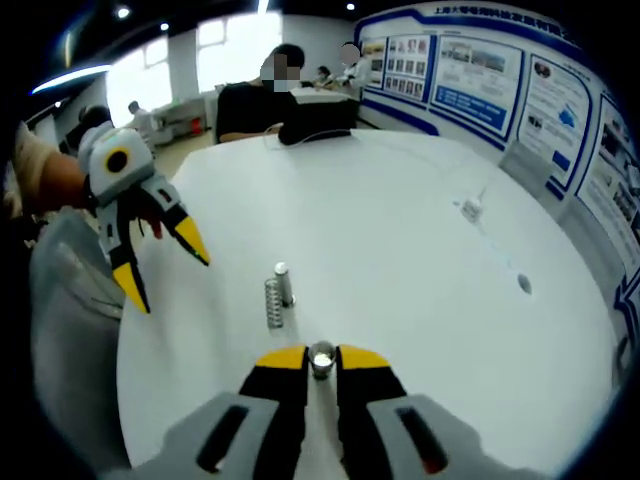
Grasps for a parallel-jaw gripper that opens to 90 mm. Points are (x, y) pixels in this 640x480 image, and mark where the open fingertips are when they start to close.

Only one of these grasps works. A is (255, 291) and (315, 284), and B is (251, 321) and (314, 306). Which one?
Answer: A

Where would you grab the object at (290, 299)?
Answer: [[260, 295], [303, 274]]

